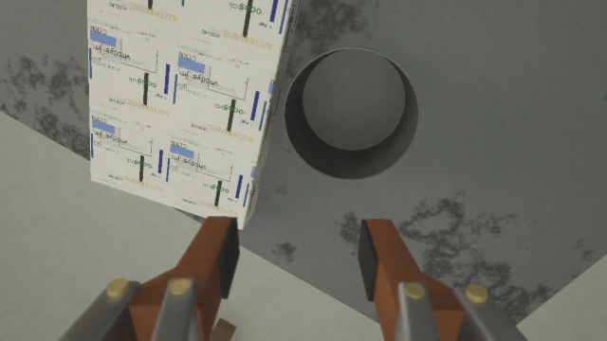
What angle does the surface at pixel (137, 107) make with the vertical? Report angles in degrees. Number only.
90
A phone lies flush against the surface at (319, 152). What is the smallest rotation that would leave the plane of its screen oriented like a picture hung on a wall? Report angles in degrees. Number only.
3
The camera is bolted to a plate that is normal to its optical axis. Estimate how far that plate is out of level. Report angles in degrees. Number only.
25
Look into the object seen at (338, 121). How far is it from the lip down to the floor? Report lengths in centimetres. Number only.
5
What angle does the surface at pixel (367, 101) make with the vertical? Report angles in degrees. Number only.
90
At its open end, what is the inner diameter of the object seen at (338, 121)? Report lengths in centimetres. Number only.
8
